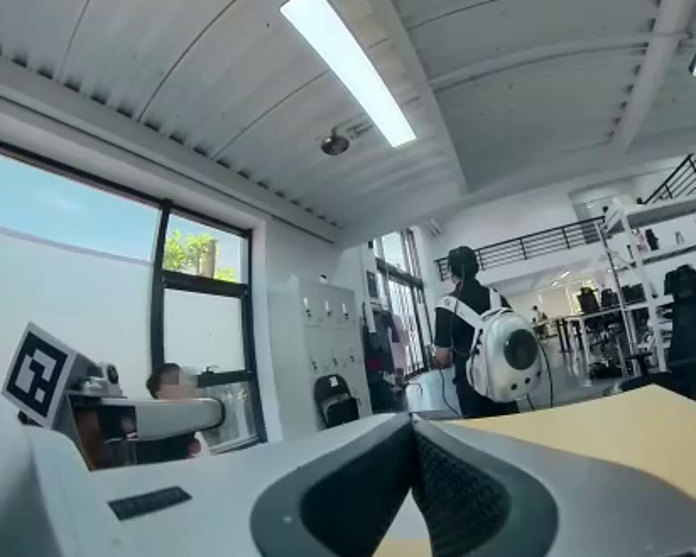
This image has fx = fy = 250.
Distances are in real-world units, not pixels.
distance the spot at pixel (490, 169) to the spot at pixel (387, 323) = 239 cm
the spot at pixel (625, 118) camera range = 131 cm
the spot at pixel (264, 118) distance from viewpoint = 181 cm
the spot at pixel (446, 341) depth = 125 cm
3D distance between the spot at pixel (277, 191) and the spot at pixel (625, 118) = 362 cm
depth of the spot at pixel (277, 191) = 272 cm
the spot at pixel (490, 169) vs the spot at pixel (627, 198) closest = the spot at pixel (490, 169)
